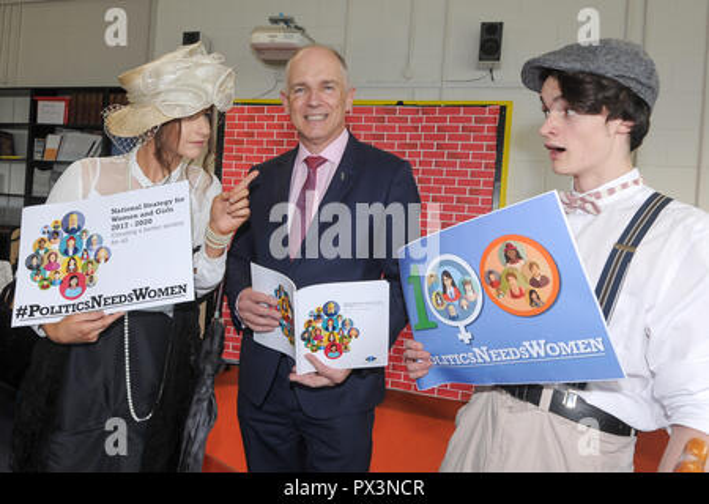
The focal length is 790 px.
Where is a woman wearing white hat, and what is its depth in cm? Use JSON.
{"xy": [155, 348], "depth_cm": 184.9}
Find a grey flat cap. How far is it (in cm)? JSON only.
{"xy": [601, 65], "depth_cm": 150.3}
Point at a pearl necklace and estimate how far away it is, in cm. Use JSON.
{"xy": [126, 348], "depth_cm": 181.9}
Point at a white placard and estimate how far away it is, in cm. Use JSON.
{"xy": [104, 254], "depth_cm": 167.7}
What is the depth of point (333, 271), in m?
2.012
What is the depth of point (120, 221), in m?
1.670
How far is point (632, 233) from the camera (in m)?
1.472
